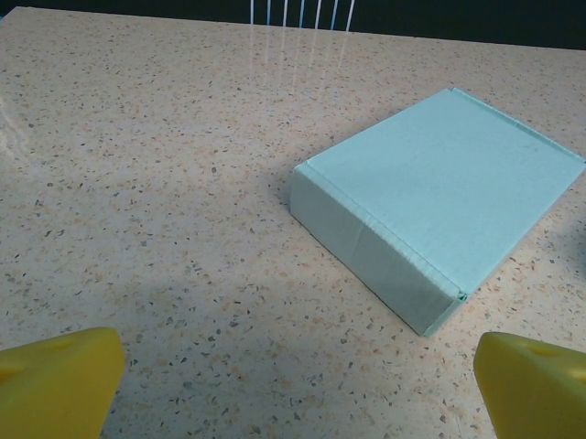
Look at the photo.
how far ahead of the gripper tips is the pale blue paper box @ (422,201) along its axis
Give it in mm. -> 98 millimeters
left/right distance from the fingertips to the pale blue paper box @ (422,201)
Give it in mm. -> right 62 millimeters
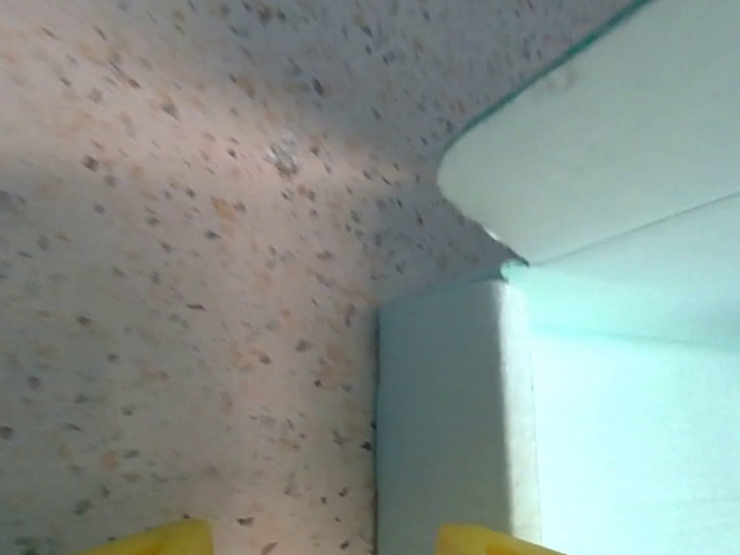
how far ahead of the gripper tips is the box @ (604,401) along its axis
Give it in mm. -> 73 millimeters
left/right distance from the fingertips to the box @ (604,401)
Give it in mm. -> right 76 millimeters
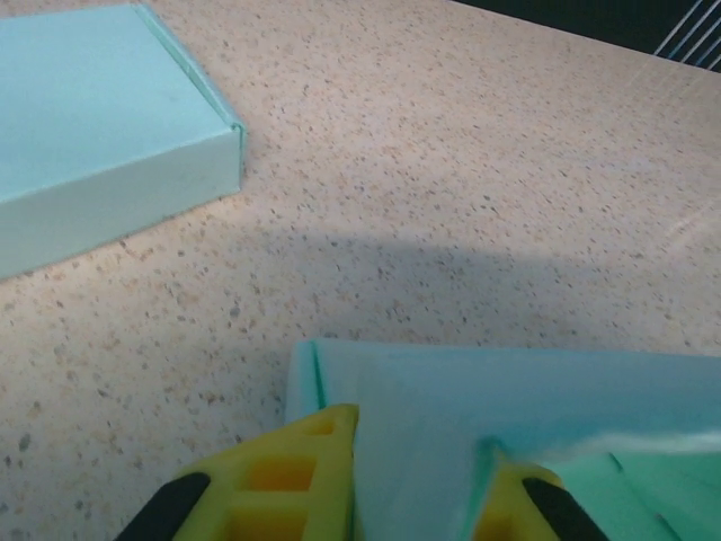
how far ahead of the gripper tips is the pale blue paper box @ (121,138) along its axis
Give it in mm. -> 114 millimeters
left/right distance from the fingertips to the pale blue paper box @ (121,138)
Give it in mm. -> left 101 millimeters
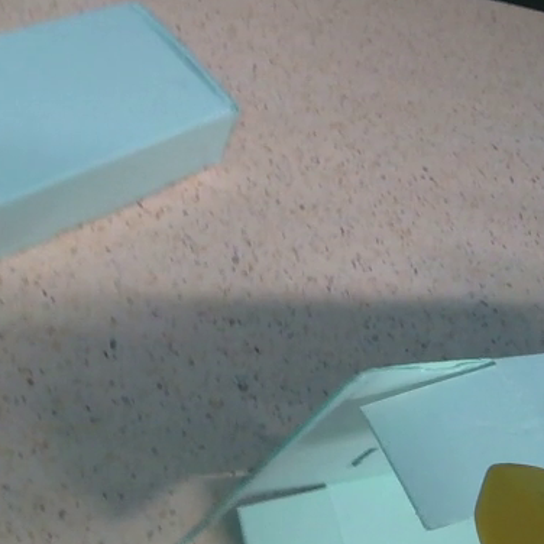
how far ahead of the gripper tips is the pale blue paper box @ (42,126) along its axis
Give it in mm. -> 207 millimeters
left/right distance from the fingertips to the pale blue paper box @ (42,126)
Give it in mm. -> left 76 millimeters
